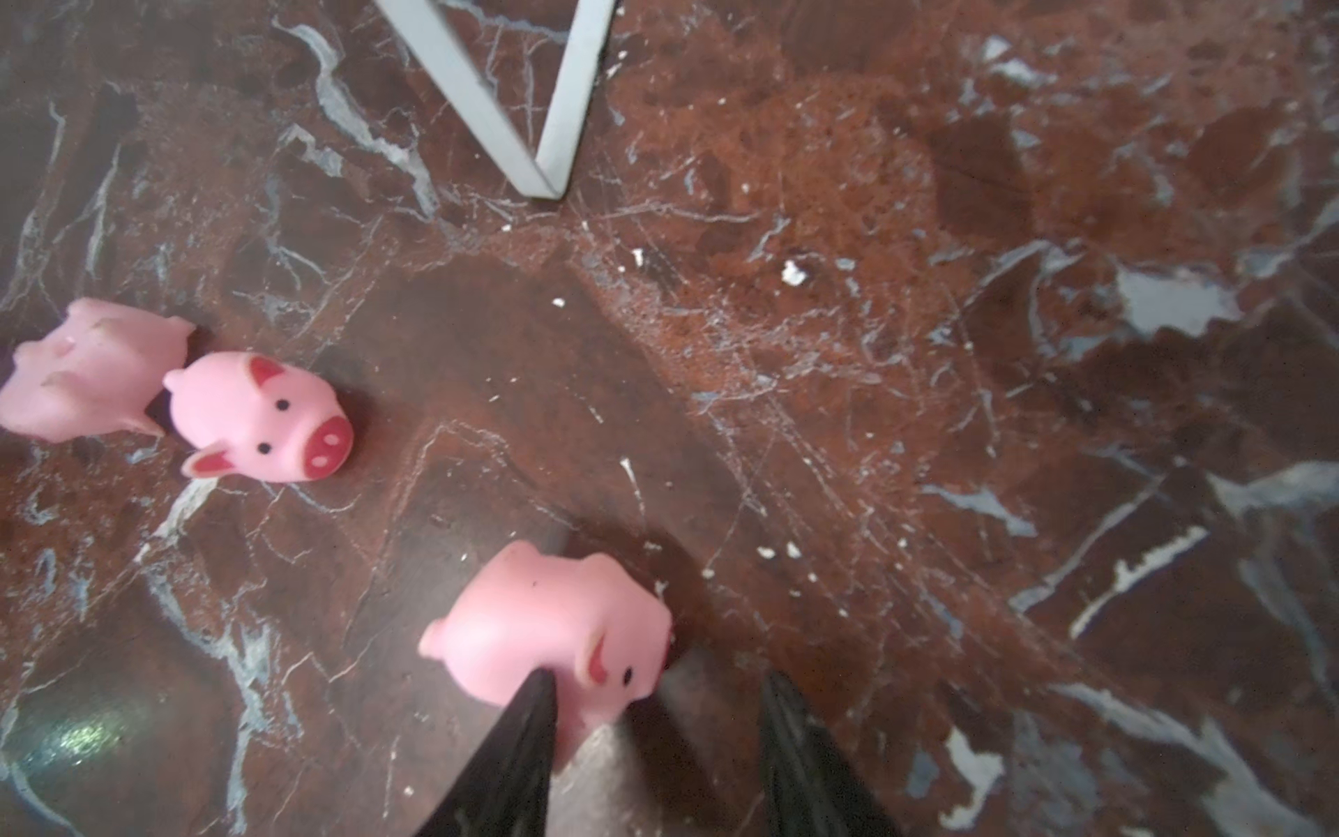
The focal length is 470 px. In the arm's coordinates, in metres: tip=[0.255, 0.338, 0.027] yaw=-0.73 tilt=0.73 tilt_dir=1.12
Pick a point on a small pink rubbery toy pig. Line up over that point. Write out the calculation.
Small pink rubbery toy pig: at (262, 420)
Going straight down, the gripper lands at: (653, 683)
Gap right in the picture ≈ -0.102 m
Gap up in the picture ≈ 0.056 m
Picture right, in the arm's axes = (cos(yaw), sin(yaw)) = (cos(-0.73), sin(-0.73)) = (0.745, -0.667)
Picture up, in the arm's axes = (-sin(yaw), cos(yaw)) = (0.667, 0.745)
Move = gap right × picture right + gap up × picture up = -0.102 × (0.745, -0.667) + 0.056 × (0.667, 0.745) = (-0.039, 0.110) m
New position = tip + move = (0.255, 0.338) + (-0.039, 0.110) = (0.216, 0.448) m
Length of the move = √((-0.039)² + 0.110²) = 0.117 m
Lined up before the move (within 0.02 m)? 0.117 ≥ 0.02, so no
